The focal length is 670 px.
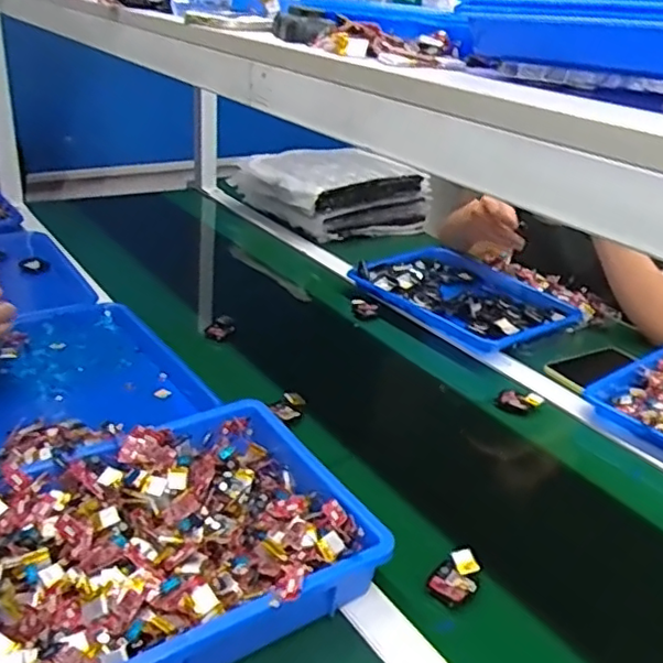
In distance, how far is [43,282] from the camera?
112.3cm

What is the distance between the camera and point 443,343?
3.162ft

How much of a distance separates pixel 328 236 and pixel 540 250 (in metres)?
0.385

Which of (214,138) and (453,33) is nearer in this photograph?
(453,33)

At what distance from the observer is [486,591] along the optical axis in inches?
22.66

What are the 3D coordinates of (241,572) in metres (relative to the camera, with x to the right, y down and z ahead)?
(-0.071, 0.192, 0.533)

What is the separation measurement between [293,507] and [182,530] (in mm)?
97

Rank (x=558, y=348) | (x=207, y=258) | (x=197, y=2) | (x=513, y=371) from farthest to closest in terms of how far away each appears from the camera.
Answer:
1. (x=207, y=258)
2. (x=558, y=348)
3. (x=513, y=371)
4. (x=197, y=2)

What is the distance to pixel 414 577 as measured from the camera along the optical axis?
1.929 ft

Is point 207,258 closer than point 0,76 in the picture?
No

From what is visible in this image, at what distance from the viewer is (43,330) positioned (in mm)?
875

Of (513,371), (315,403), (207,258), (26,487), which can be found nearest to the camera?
(26,487)

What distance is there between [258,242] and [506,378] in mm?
670

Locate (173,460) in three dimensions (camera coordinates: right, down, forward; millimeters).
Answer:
(-146, 120, 621)

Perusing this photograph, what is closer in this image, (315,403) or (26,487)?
(26,487)

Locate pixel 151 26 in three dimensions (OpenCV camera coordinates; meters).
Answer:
(-0.188, -0.317, 0.698)

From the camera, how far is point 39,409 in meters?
0.726

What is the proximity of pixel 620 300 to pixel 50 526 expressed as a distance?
0.848m

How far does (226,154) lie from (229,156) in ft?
0.036

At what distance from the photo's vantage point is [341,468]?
730mm

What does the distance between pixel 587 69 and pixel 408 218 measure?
0.980 m

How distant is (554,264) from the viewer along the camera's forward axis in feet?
3.841

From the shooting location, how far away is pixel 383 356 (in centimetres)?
130.4
